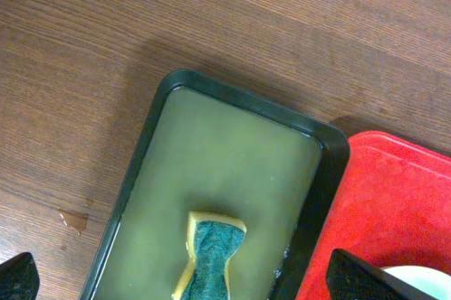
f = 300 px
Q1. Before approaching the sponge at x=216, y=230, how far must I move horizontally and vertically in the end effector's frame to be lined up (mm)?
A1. Right 30 mm, down 107 mm.

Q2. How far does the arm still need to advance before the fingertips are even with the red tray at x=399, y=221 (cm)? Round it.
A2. 19 cm.

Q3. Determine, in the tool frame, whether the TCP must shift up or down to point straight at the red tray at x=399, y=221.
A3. Down.

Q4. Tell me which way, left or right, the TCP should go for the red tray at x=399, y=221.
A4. Right.

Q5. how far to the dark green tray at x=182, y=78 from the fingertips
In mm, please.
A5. 214 mm.

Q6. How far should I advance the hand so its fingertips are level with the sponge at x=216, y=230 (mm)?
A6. 150 mm.

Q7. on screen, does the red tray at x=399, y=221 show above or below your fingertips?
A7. Above.

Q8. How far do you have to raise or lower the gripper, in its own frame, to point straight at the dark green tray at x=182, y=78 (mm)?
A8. Up 23 mm.

